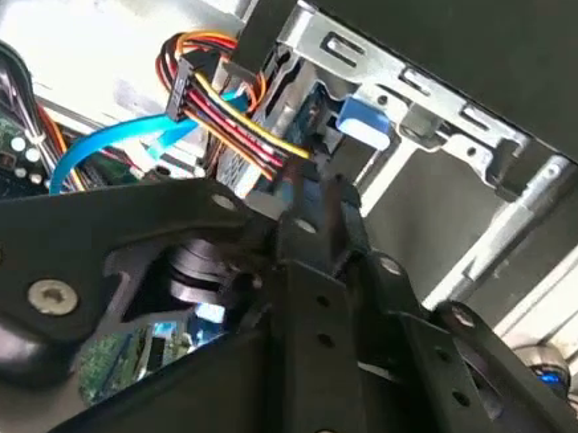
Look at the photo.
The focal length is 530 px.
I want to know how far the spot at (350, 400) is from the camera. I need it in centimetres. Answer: 7.2
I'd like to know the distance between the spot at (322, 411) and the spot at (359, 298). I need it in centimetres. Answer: 5.4
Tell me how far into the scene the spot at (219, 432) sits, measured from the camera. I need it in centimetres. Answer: 6.6
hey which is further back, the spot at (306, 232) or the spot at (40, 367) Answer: spot at (306, 232)
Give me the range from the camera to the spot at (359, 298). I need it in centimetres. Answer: 12.1
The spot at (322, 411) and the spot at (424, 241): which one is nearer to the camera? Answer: spot at (322, 411)
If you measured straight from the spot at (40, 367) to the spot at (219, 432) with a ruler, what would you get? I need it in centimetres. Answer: 2.4
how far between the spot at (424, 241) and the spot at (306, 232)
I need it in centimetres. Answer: 13.7
